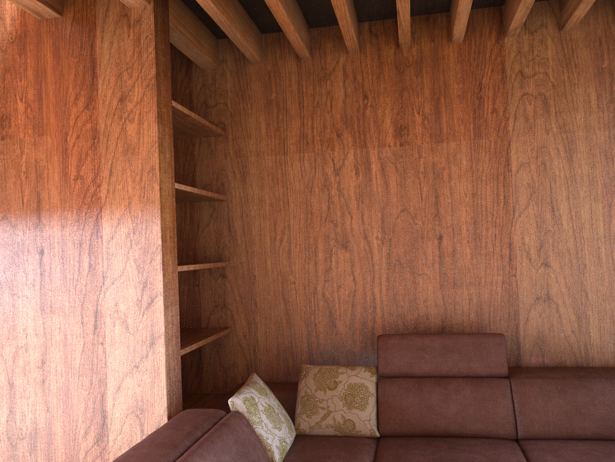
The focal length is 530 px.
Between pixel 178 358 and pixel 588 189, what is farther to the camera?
pixel 588 189

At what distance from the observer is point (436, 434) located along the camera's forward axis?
2484 millimetres

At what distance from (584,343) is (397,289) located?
99 centimetres

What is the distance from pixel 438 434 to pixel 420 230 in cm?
104

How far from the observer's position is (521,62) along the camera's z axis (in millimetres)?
2821

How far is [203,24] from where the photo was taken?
2.91 meters

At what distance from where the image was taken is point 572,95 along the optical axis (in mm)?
2772

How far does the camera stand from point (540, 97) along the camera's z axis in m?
2.80

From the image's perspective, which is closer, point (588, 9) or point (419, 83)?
point (588, 9)

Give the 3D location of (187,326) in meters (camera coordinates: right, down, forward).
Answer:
(-0.76, 0.54, 3.13)

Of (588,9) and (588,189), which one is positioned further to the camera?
(588,189)

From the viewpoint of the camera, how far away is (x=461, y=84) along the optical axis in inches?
113

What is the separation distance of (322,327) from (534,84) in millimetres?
1732

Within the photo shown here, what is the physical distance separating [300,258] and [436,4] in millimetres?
1542

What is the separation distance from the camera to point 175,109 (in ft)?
8.19

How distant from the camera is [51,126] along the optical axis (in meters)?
2.37

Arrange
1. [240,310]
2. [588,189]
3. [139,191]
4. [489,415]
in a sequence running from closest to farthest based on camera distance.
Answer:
1. [139,191]
2. [489,415]
3. [588,189]
4. [240,310]

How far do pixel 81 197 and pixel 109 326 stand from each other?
0.58 m

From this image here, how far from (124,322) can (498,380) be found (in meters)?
1.75

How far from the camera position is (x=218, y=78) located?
3126 millimetres

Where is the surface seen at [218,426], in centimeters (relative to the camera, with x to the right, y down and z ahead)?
(-37, 73, 203)

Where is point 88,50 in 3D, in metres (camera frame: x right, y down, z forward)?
(-1.00, -0.81, 2.35)

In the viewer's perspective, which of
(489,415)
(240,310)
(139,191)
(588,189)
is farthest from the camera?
(240,310)
